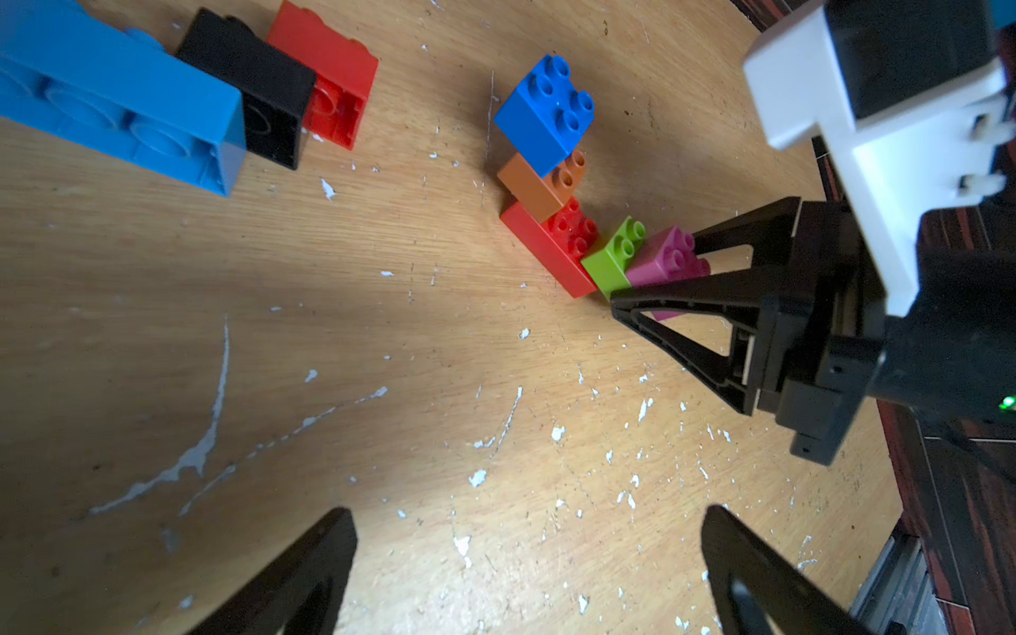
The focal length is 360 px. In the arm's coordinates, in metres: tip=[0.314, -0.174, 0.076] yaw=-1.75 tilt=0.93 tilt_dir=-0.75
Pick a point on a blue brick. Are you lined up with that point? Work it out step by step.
Blue brick: at (545, 117)
Where the gripper would land if it went straight down: (424, 489)
Offset right in the image ≈ 0.018 m
Offset up in the image ≈ 0.138 m
Image right, in the arm's axes = (cos(yaw), sin(yaw)) = (cos(-1.75), sin(-1.75)) = (-0.178, -0.984)
Image up, in the arm's axes = (-sin(yaw), cos(yaw)) = (0.984, -0.178)
Move = offset right · image right + offset up · image up = 0.018 · (-0.178, -0.984) + 0.138 · (0.984, -0.178) = (0.133, -0.042) m
New position = tip + move = (0.314, -0.174) + (0.133, -0.042) = (0.447, -0.216) m
Distance to move = √(0.133² + (-0.042)²) = 0.139 m
Lined up (within 0.02 m)? 0.139 ≥ 0.02, so no
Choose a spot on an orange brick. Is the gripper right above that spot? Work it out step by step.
Orange brick: at (541, 194)
Where the gripper would land if it went straight down: (424, 489)
Offset right in the image ≈ 0.036 m
Offset up in the image ≈ 0.125 m
Image right, in the arm's axes = (cos(yaw), sin(yaw)) = (cos(-1.75), sin(-1.75)) = (-0.178, -0.984)
Image up, in the arm's axes = (-sin(yaw), cos(yaw)) = (0.984, -0.178)
Move = offset right · image right + offset up · image up = 0.036 · (-0.178, -0.984) + 0.125 · (0.984, -0.178) = (0.117, -0.058) m
New position = tip + move = (0.314, -0.174) + (0.117, -0.058) = (0.431, -0.232) m
Distance to move = √(0.117² + (-0.058)²) = 0.131 m
Lined up (within 0.02 m)? 0.131 ≥ 0.02, so no
